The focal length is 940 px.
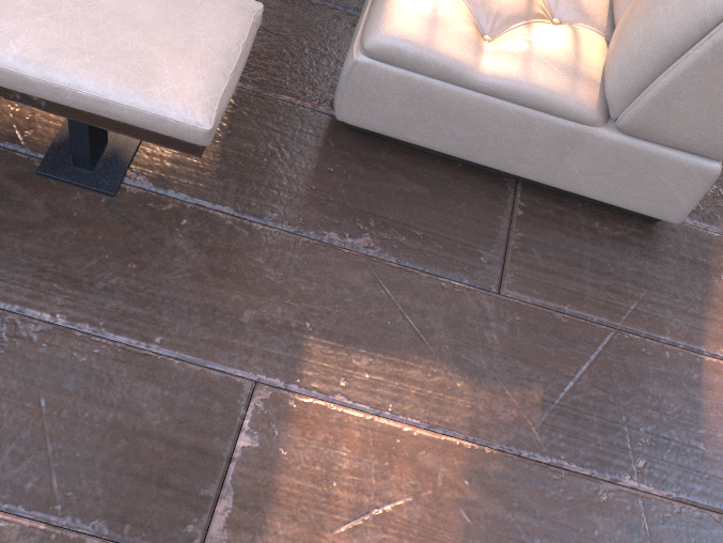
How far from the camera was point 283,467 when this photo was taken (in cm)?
159

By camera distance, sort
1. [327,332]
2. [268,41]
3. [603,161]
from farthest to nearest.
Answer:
[268,41]
[603,161]
[327,332]

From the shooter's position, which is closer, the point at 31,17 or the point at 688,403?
the point at 31,17

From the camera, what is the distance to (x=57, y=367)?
161 cm

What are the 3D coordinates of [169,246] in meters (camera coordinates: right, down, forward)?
(-0.36, -0.05, 1.77)

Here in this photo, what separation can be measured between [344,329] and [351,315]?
0.03 metres

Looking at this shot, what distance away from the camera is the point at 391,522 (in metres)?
1.57

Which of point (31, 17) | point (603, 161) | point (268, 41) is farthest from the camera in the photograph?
point (268, 41)

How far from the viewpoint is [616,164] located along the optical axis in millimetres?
1850

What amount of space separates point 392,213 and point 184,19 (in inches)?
23.1

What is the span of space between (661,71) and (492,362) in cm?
61

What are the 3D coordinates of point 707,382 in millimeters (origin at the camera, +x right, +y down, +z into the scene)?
(678, 217, 1832)

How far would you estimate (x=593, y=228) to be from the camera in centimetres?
198

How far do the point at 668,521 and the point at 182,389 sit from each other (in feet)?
2.88

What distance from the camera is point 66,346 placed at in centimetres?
163

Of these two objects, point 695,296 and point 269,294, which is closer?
point 269,294

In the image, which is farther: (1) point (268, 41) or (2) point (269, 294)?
(1) point (268, 41)

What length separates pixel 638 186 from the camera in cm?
189

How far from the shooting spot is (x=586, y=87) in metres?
1.78

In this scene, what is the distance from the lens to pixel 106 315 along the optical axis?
1674 mm

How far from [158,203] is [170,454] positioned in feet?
1.64

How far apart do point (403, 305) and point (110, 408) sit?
558mm

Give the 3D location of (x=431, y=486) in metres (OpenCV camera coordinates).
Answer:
(0.12, 0.37, 1.62)
